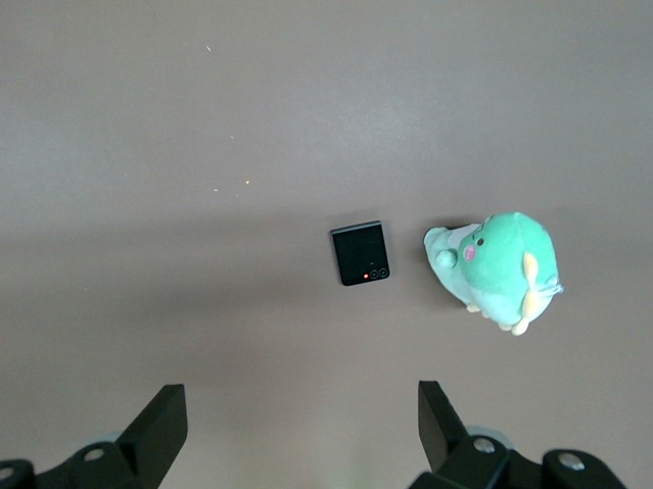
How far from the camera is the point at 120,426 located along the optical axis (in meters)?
0.614

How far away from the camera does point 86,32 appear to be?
1.663ft

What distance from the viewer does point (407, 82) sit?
1.711ft

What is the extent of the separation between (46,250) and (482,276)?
1.906 ft

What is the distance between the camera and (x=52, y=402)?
0.605 m

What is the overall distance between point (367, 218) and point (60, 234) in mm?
433

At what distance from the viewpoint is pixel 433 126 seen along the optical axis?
53.2 cm

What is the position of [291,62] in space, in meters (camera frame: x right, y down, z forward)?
(-0.045, -0.238, 0.516)

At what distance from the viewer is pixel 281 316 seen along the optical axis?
583mm

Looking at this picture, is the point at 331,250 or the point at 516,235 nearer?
the point at 516,235

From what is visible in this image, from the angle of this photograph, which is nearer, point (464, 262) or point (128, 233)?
point (464, 262)

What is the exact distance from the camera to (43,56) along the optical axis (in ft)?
1.680

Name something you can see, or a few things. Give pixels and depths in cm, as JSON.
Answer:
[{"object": "plush", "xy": [499, 267], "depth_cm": 39.2}]

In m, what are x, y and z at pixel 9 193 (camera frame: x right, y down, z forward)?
(-0.438, -0.071, 0.544)

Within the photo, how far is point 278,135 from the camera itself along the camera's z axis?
0.534 meters

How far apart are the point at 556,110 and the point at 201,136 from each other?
1.576 ft

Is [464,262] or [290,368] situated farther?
[290,368]

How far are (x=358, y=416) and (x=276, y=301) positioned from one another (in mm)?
225
